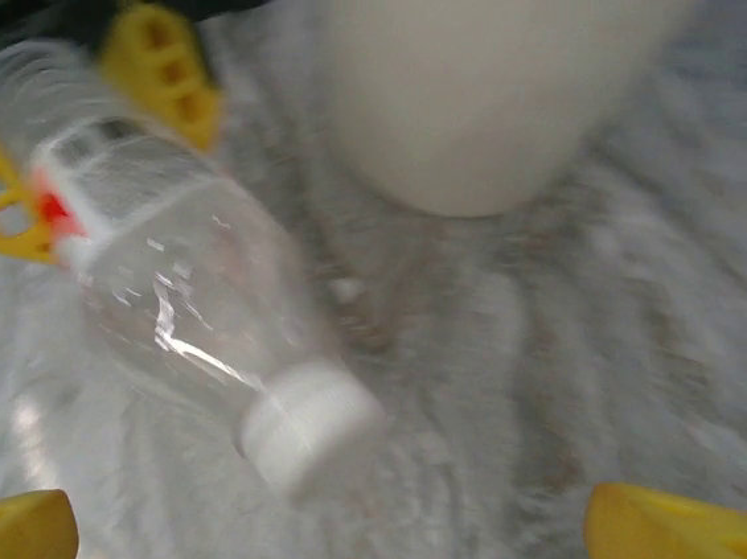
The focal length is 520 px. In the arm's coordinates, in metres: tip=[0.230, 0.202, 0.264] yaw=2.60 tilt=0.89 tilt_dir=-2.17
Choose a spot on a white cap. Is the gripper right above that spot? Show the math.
White cap: pixel (314, 428)
Going straight down, the gripper lands at: (304, 550)
Offset right in the picture ≈ -0.002 m
Offset up in the picture ≈ 0.017 m
Picture right, in the arm's axes = (cos(yaw), sin(yaw)) = (cos(2.60), sin(2.60)) = (-0.857, 0.516)
Picture up, in the arm's axes = (-sin(yaw), cos(yaw)) = (-0.516, -0.857)
Move = offset right * picture right + offset up * picture up = -0.002 * (-0.857, 0.516) + 0.017 * (-0.516, -0.857) = (-0.007, -0.016) m
New position = tip + move = (0.230, 0.202) + (-0.007, -0.016) = (0.223, 0.186) m
Length of the move = sqrt((-0.007)^2 + (-0.016)^2) = 0.017 m
Lined up (within 0.02 m)? 0.017 < 0.02, so yes
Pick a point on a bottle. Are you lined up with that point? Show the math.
Bottle: pixel (198, 303)
Going straight down, the gripper lands at: (304, 550)
Offset right in the picture ≈ -0.030 m
Offset up in the picture ≈ 0.050 m
Picture right, in the arm's axes = (cos(yaw), sin(yaw)) = (cos(2.60), sin(2.60)) = (-0.857, 0.516)
Picture up, in the arm's axes = (-sin(yaw), cos(yaw)) = (-0.516, -0.857)
Move = offset right * picture right + offset up * picture up = -0.030 * (-0.857, 0.516) + 0.050 * (-0.516, -0.857) = (0.000, -0.058) m
New position = tip + move = (0.230, 0.202) + (0.000, -0.058) = (0.230, 0.144) m
Length of the move = sqrt(0.000^2 + (-0.058)^2) = 0.058 m
Lined up (within 0.02 m)? 0.058 >= 0.02, so no
